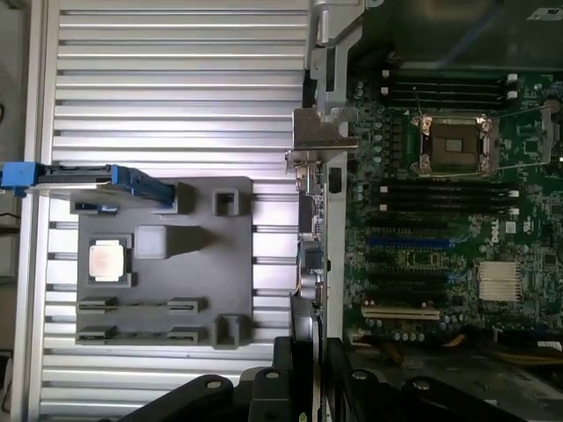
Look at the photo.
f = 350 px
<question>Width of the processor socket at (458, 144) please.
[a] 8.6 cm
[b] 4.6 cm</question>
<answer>a</answer>
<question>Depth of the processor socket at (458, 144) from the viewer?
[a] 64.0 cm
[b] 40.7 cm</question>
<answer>b</answer>
